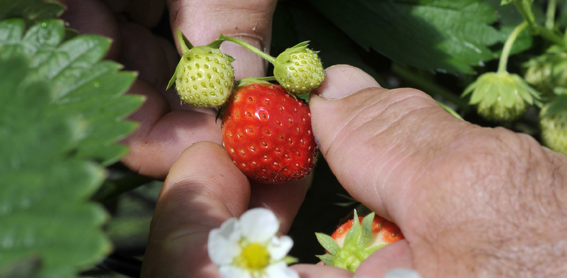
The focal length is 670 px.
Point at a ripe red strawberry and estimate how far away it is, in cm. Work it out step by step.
Location: (269, 132)
Edges: (239, 83), (298, 179)
Size in pixels = sqrt((298 - 239)^2 + (179 - 83)^2) = 113 px
Real size: about 3.2 cm
Depth = focal length * real size / size in pixels = 670 * 3.2 / 113 = 19.0 cm
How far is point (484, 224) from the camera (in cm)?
15.2
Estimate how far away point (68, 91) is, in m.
0.14
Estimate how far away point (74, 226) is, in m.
0.12
